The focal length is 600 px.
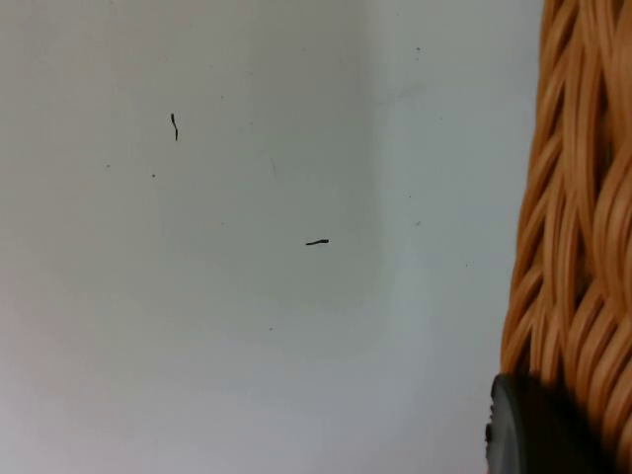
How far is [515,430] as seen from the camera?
98 mm

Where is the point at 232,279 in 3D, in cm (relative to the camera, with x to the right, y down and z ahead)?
(-4.9, 1.8, 33.7)

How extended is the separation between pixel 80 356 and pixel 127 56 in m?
0.153

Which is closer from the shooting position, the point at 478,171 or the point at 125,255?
the point at 125,255

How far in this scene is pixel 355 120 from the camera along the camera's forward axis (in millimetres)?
350

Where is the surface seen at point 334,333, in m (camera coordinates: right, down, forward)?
(0.009, 0.052, 0.366)

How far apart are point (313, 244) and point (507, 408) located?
25.0 centimetres

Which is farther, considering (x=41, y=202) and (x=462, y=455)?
(x=462, y=455)

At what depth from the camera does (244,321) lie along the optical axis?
34.3 cm

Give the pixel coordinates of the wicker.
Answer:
(583, 227)

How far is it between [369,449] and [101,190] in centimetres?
22.7

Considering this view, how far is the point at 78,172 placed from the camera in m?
0.299

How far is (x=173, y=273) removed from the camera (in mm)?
324

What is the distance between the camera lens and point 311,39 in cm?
33.3

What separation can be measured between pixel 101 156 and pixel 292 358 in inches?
6.09

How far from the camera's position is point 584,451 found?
9.3 cm

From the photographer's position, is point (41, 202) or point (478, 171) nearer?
point (41, 202)

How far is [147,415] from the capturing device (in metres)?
0.330
